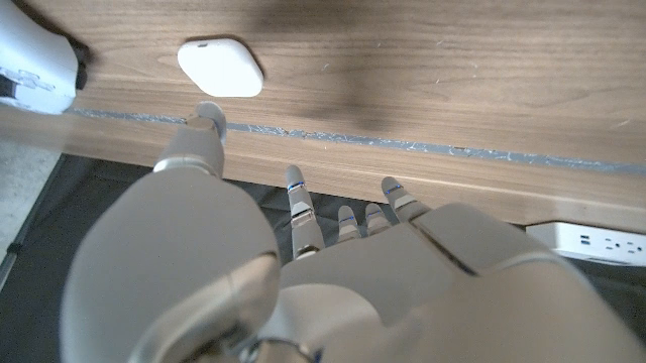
What is the Euclidean distance between the case at pixel (219, 69) and the point at (257, 189) in millimeters? Answer: 407
Would you say the point at (95, 100) or the case at pixel (219, 69) is farther from the camera? Answer: point at (95, 100)
Check whether the distance from the camera to the point at (481, 130) is below 300 mm. True or false? Answer: True
